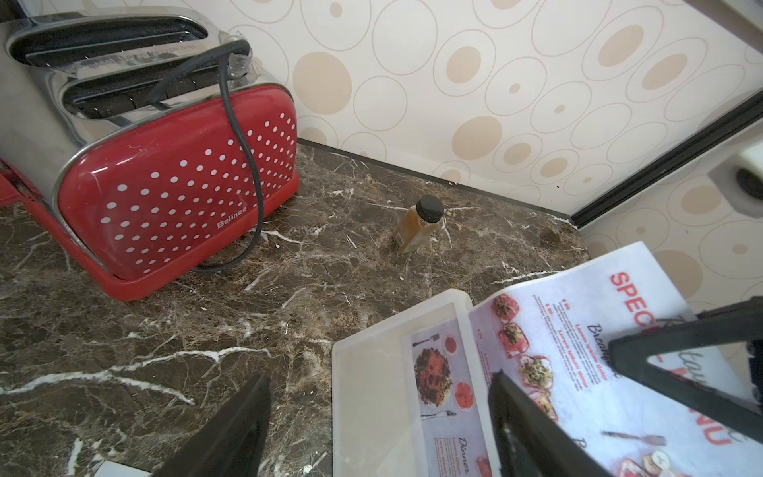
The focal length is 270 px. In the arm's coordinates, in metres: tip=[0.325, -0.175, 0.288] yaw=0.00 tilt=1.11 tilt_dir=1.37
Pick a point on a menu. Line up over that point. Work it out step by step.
Menu: pixel (541, 330)
Where the gripper would land: (291, 420)
Offset right in the picture ≈ 0.120 m
Offset up in the picture ≈ 0.037 m
Picture right, in the arm's axes = (cos(yaw), sin(yaw)) = (cos(0.00), sin(0.00)) = (1.000, 0.000)
Picture up, in the arm's axes = (-sin(yaw), cos(yaw)) = (0.000, 1.000)
Move = offset right * picture right + offset up * picture up = 0.120 * (1.000, 0.000) + 0.037 * (0.000, 1.000) = (0.120, 0.037) m
Goal = tip + move = (0.325, -0.175) + (0.120, 0.037) = (0.445, -0.138) m
Length of the move = sqrt(0.120^2 + 0.037^2) = 0.126 m
Lined up to begin with (within 0.02 m)? 0.126 >= 0.02, so no
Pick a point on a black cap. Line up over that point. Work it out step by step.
Black cap: pixel (430, 209)
Where the gripper would land: (291, 420)
Offset right in the picture ≈ 0.148 m
Offset up in the picture ≈ 0.250 m
Picture right, in the arm's axes = (cos(yaw), sin(yaw)) = (cos(0.00), sin(0.00)) = (1.000, 0.000)
Picture up, in the arm's axes = (-sin(yaw), cos(yaw)) = (0.000, 1.000)
Move = offset right * picture right + offset up * picture up = 0.148 * (1.000, 0.000) + 0.250 * (0.000, 1.000) = (0.148, 0.250) m
Goal = tip + move = (0.325, -0.175) + (0.148, 0.250) = (0.473, 0.075) m
Length of the move = sqrt(0.148^2 + 0.250^2) = 0.291 m
Lined up to begin with (within 0.02 m)? 0.291 >= 0.02, so no
